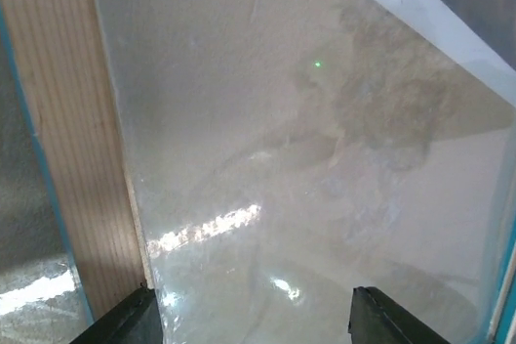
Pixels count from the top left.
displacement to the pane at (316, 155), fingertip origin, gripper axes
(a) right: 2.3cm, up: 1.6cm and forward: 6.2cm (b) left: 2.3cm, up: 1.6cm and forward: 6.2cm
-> (a) right: 2.3cm, up: 1.6cm and forward: 6.2cm
